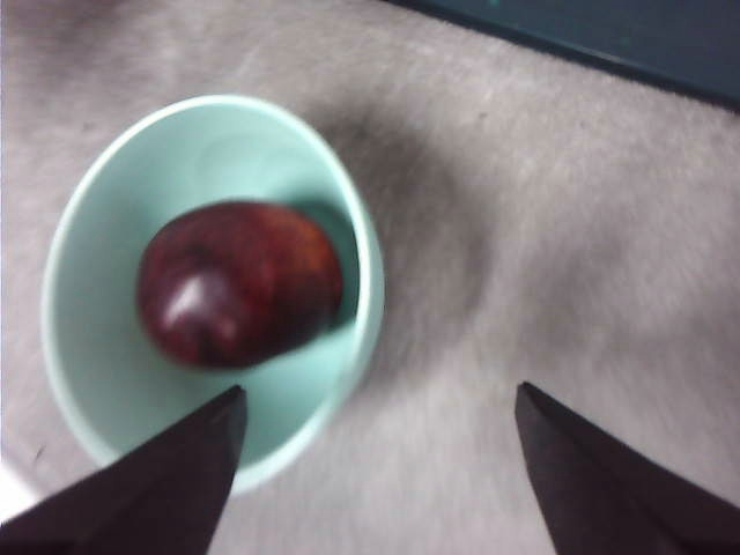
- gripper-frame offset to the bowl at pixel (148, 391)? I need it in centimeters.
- Move the gripper 8.1 centimeters left, 3.1 centimeters down and 5.1 centimeters forward.
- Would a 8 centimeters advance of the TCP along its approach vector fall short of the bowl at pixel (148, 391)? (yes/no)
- no
